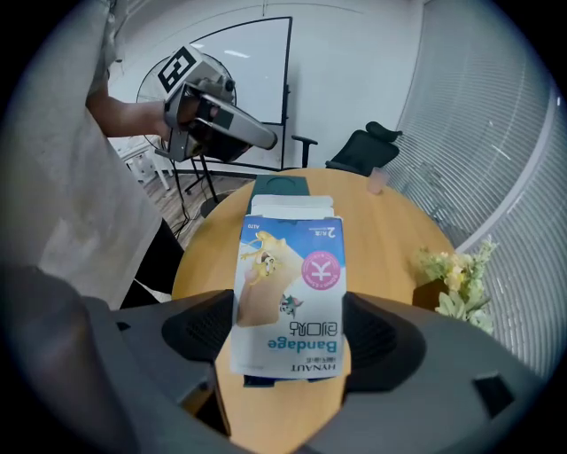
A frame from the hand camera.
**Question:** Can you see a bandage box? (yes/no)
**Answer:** Yes

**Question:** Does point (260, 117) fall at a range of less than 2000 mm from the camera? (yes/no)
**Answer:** Yes

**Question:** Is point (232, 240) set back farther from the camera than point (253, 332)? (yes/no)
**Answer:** Yes

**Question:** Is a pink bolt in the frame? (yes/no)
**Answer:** No

